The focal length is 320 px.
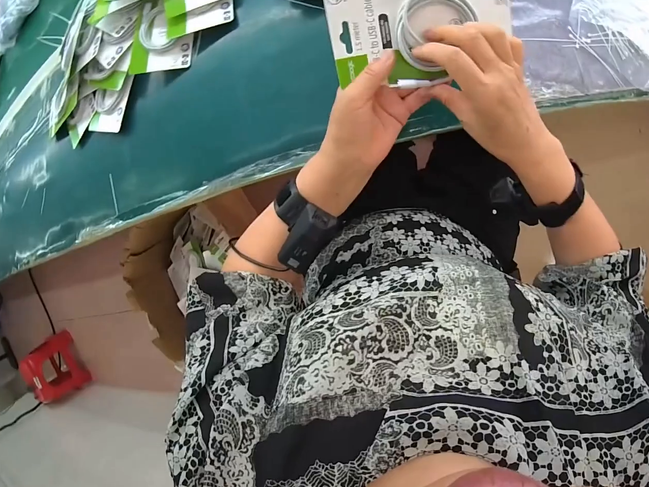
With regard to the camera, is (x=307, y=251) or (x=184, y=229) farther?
(x=184, y=229)

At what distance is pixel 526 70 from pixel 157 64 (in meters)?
0.507

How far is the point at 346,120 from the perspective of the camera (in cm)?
26.0

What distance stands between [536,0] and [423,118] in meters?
0.250

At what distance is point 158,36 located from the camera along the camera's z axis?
0.354 meters

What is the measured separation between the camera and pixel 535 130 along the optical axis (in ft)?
0.710

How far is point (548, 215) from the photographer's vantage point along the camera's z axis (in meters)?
0.260

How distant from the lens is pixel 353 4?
21.9 centimetres

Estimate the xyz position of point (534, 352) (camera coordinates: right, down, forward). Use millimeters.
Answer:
(144, 83, 182)

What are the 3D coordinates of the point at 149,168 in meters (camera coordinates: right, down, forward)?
(-0.264, -0.101, 0.413)

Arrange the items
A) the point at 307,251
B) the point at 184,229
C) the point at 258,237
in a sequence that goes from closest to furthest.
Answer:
the point at 307,251 → the point at 258,237 → the point at 184,229

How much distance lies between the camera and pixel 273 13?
1.123 ft

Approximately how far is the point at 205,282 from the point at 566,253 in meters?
0.394

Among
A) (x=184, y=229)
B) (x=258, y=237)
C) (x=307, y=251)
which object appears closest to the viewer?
(x=307, y=251)

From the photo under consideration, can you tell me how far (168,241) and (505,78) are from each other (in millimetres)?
1159

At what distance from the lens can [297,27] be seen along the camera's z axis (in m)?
0.340

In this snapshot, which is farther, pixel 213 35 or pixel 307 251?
pixel 213 35

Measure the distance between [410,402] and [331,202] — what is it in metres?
0.195

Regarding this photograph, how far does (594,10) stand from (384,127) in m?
0.380

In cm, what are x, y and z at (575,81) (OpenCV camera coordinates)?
(31.8, -20.6, 27.4)

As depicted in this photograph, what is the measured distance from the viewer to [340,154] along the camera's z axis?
0.284 metres

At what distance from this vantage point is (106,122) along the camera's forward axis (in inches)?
16.23
